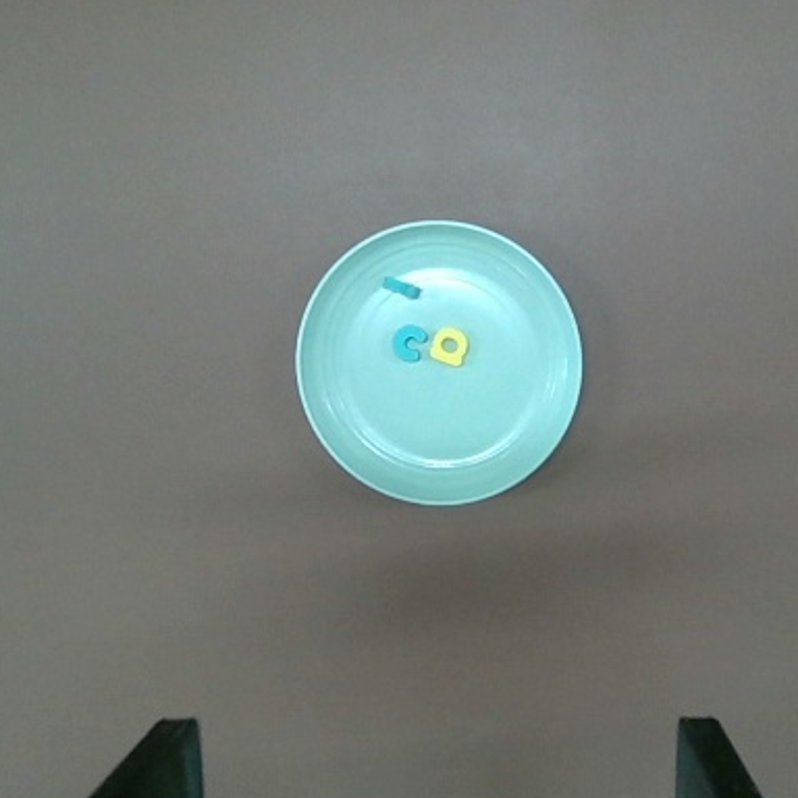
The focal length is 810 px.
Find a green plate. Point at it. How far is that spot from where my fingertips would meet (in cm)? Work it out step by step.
Where the fingertips would meet: at (442, 735), depth ~ 16.4 cm
Green plate: at (352, 443), depth ~ 57.5 cm
Forward = object depth - fingertip depth = 57.5 - 16.4 = 41.1 cm
Right of the fingertips ~ -9.0 cm
Down from the fingertips ~ -5.3 cm
Straight-line distance = sqrt(forward**2 + right**2 + down**2) = sqrt(41.1**2 + (-9.0)**2 + (-5.3)**2) = 42.4 cm
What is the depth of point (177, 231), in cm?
56.4
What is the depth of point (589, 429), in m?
0.589
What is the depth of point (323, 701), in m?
0.628
